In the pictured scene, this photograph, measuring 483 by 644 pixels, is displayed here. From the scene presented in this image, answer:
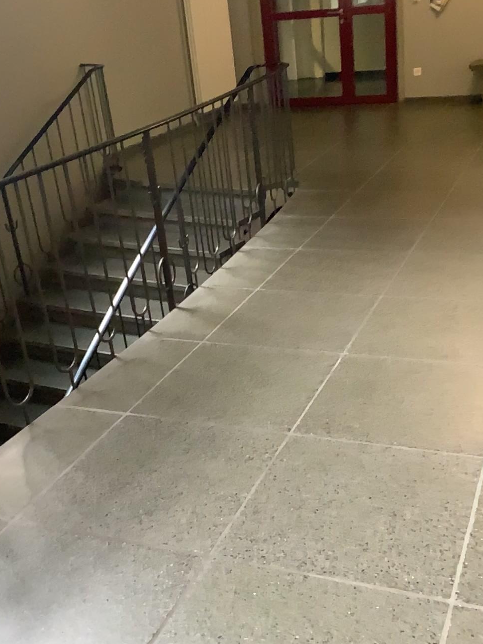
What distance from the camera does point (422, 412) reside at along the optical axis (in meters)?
2.87

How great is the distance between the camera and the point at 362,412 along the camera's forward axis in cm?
292

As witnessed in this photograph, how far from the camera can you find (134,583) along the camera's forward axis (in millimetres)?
2200

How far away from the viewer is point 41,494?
2645 mm

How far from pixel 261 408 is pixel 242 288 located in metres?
1.30

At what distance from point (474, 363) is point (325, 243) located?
5.84 ft

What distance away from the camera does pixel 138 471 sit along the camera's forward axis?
272cm

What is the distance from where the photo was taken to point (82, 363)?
334 cm

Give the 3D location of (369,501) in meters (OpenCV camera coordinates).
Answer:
(0.40, 0.55, 2.43)

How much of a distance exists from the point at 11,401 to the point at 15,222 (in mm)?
672

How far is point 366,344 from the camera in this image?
136 inches

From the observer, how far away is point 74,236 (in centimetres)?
355

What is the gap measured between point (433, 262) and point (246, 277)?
1.03 m

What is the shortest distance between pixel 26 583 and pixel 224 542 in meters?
0.56

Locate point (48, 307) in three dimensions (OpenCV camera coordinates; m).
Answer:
(-0.75, -0.06, 3.14)

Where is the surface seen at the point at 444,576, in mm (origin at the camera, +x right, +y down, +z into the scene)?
(539, 675, 2076)

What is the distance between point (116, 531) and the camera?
7.97ft
